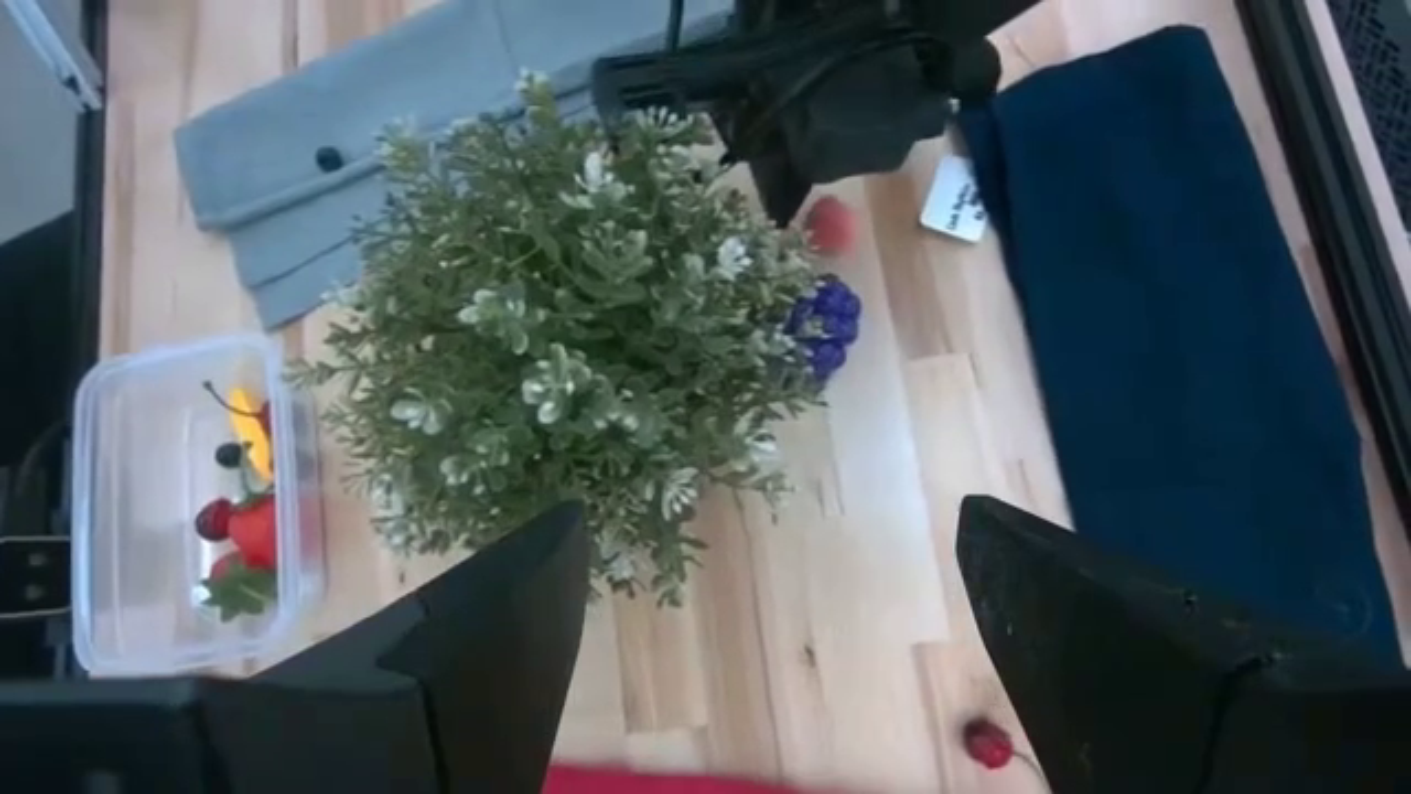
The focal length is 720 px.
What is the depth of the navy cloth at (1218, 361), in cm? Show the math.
Real size ≈ 13.8 cm
Edge pixels: (1045, 408), (1319, 334)
Apparent size = √((1319 - 1045)² + (408 - 334)²) = 284 px
Depth = focal length × real size / apparent size = 720 × 13.8 / 284 = 35.0 cm
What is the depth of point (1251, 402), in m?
0.360
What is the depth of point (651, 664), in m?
0.382
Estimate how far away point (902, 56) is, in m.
0.268
